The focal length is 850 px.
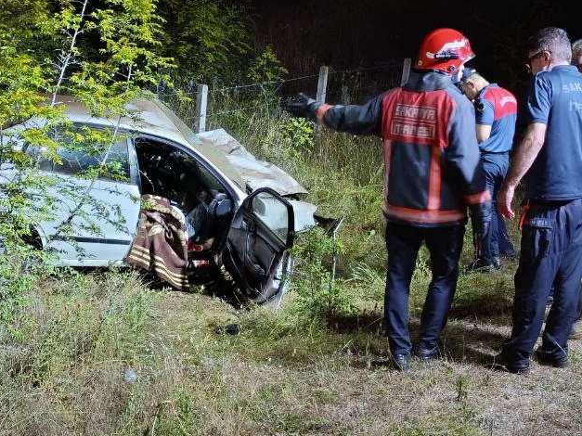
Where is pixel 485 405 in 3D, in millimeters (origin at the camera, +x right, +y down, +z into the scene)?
(1044, 1012, 4601)

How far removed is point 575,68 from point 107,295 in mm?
3262

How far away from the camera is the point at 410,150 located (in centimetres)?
483

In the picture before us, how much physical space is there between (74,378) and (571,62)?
3.68 metres

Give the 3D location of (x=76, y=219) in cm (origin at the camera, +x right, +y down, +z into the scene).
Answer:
(-156, 1, 612)

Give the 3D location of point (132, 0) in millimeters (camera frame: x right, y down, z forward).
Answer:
(-997, -1367, 5274)

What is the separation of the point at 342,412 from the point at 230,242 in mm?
2088

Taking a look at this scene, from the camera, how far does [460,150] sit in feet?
15.5

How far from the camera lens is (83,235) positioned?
619 centimetres

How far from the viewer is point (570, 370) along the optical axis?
5.15 m

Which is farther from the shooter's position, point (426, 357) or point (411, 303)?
point (411, 303)

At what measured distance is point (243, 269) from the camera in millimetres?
6281

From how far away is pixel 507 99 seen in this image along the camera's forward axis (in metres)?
6.24

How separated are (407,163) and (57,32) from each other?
2.33 meters

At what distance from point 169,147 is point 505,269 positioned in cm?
300

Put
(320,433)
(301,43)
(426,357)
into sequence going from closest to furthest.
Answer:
(320,433)
(426,357)
(301,43)

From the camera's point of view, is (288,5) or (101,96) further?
(288,5)

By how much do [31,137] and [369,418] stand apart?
93.3 inches

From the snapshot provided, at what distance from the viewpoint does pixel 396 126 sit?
4877 millimetres

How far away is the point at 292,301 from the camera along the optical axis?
6.31m

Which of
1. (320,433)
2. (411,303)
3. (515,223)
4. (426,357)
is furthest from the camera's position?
(515,223)

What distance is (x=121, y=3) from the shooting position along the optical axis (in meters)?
5.29

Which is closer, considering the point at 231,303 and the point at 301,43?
the point at 231,303
